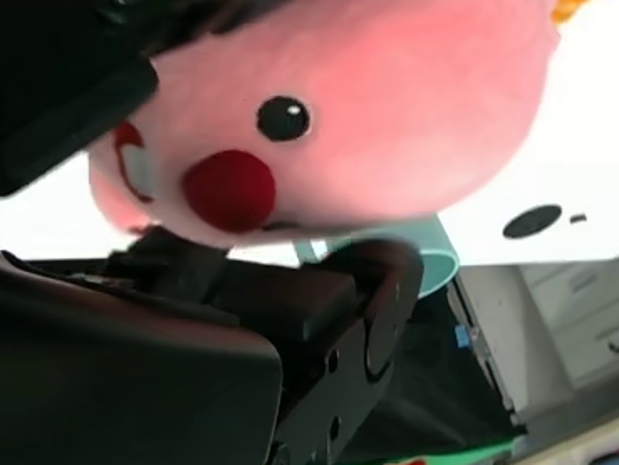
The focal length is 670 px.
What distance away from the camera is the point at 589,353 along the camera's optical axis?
2.030m

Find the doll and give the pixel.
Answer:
(381,34)

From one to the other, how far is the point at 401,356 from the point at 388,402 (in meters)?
0.077

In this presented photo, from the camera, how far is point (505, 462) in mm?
2285

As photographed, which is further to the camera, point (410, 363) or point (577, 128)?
point (410, 363)

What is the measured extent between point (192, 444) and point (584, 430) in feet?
7.066

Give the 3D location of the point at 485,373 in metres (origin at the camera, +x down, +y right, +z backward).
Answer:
(0.235, 0.295, -1.130)

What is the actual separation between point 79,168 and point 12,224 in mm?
69

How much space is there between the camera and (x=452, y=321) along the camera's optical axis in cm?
111.6

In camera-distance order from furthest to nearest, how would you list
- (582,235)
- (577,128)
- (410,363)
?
(410,363), (582,235), (577,128)

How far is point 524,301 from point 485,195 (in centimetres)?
176.0

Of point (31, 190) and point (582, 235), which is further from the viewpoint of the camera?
point (582, 235)

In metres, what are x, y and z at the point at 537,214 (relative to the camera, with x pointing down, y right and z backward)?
(-0.018, 0.212, -0.616)

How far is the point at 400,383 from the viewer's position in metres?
1.006

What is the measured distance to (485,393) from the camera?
1.089 metres

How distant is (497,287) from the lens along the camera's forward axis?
226.1 cm

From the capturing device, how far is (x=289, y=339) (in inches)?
4.46

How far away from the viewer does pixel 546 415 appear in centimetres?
212.6
